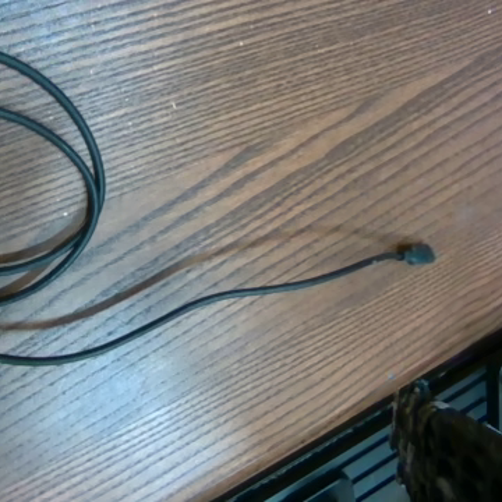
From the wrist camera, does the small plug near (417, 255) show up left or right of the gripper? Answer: right
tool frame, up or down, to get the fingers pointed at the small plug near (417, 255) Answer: down
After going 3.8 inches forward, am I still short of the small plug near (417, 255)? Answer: yep
